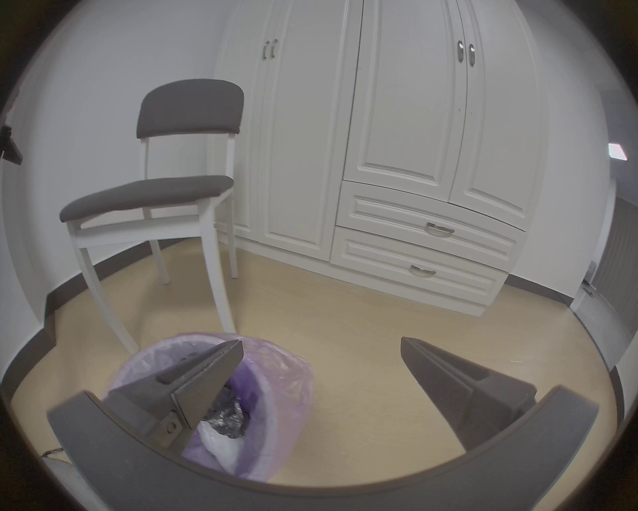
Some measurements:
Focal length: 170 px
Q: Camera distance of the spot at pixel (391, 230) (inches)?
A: around 24.7 in
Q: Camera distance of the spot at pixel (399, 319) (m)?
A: around 0.616 m
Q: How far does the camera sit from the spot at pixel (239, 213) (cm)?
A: around 86.8 cm
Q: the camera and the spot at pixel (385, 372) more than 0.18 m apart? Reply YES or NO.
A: YES
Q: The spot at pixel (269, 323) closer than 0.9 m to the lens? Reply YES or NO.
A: YES
